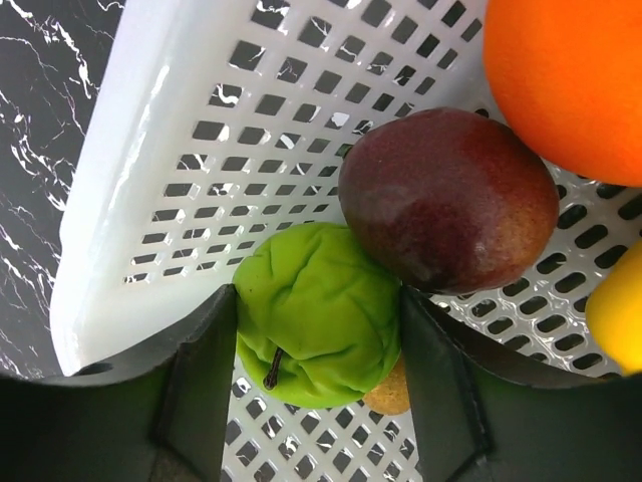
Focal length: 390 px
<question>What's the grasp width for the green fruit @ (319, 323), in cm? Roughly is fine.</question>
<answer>6 centimeters</answer>
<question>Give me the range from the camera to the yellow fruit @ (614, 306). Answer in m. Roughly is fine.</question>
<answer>0.10 meters</answer>
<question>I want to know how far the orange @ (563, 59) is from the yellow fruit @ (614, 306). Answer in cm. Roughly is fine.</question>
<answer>6 centimeters</answer>
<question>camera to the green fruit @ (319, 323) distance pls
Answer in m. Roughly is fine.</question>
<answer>0.13 meters</answer>
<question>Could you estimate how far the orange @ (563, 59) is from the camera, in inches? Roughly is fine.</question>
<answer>3 inches</answer>
